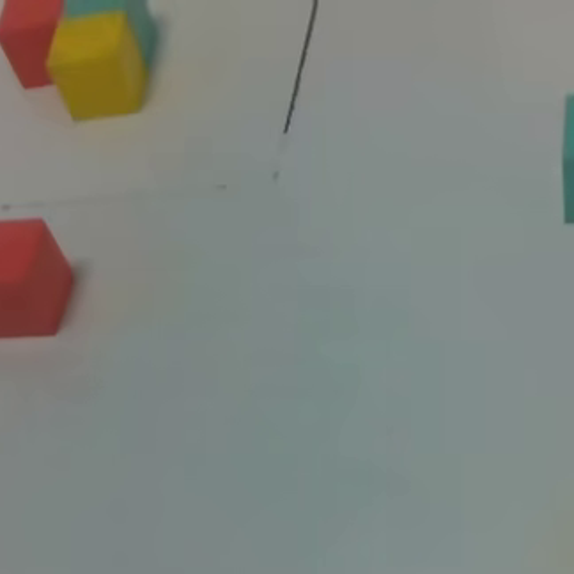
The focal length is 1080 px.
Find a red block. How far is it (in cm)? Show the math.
Position in the image: (7, 282)
Endpoints: (6, 222), (10, 335)
Size in the image = √((10 − 6)² + (335 − 222)²) = 113 px
Physical size ≈ 4.9 cm
Depth = focal length × physical size / size in the image = 1080 × 4.9 / 113 = 46.8 cm
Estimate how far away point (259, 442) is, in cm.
42.4
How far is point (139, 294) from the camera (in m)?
0.487
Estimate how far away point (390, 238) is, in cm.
48.0
